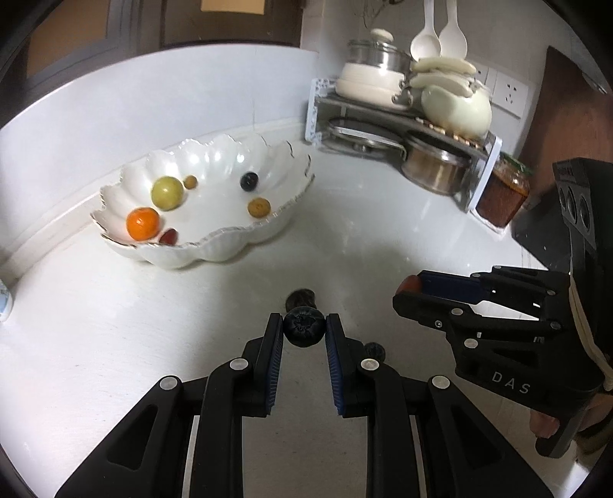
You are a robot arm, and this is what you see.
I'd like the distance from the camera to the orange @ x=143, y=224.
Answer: 0.23 metres
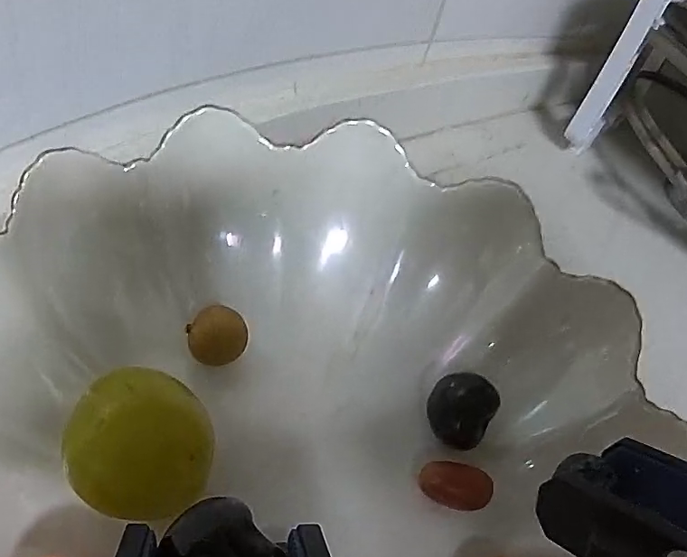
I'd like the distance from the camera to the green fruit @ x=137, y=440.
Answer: 0.14 metres
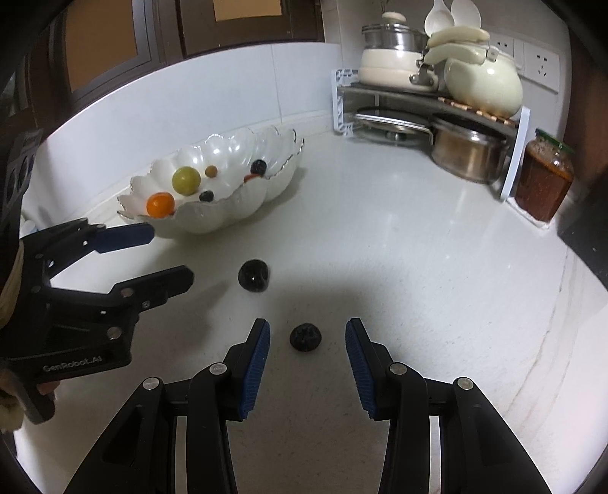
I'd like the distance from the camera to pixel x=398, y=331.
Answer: 0.17 metres
